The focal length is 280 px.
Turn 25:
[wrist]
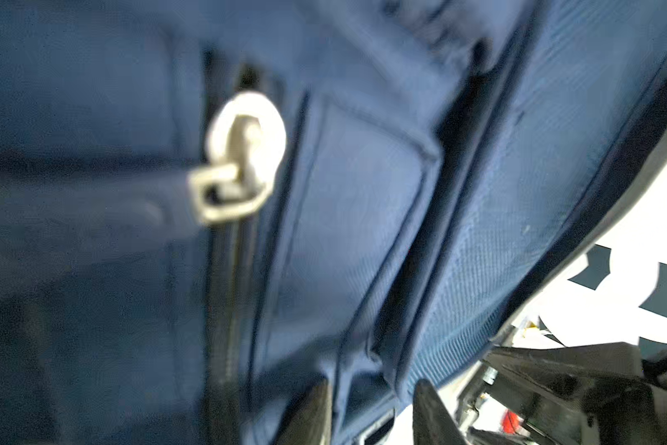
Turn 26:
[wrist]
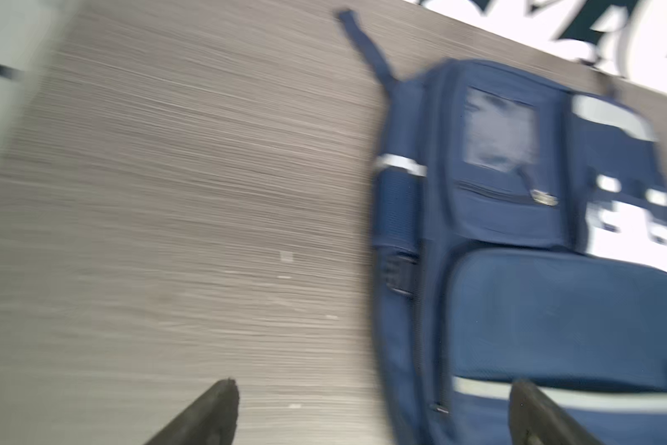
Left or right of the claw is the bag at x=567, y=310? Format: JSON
{"estimate": "right"}
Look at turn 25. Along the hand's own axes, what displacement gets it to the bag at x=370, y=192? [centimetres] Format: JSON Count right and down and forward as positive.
{"right_cm": 0.2, "down_cm": -6.6, "forward_cm": 0.5}
